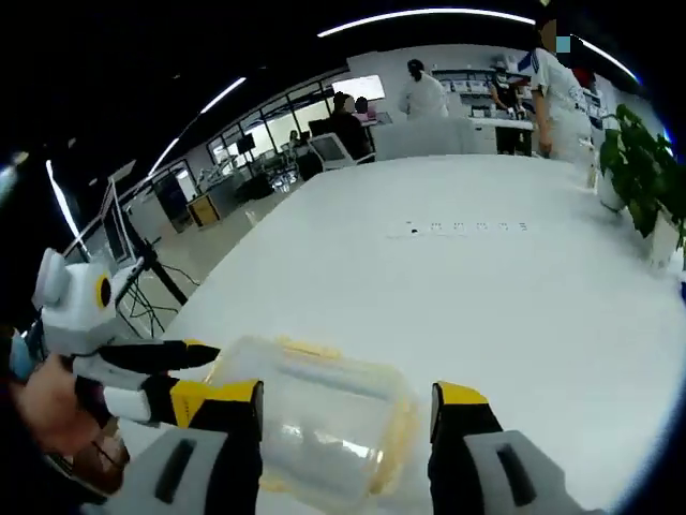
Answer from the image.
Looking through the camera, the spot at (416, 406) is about 6.8 inches away.
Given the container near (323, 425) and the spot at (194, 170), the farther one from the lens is the spot at (194, 170).
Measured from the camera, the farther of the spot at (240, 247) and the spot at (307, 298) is the spot at (240, 247).
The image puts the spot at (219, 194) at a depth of 160.2 inches.
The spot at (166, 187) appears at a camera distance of 167.2 inches.
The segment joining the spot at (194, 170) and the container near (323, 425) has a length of 264.0 inches.
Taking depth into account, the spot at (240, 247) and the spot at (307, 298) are 14.7 inches apart.
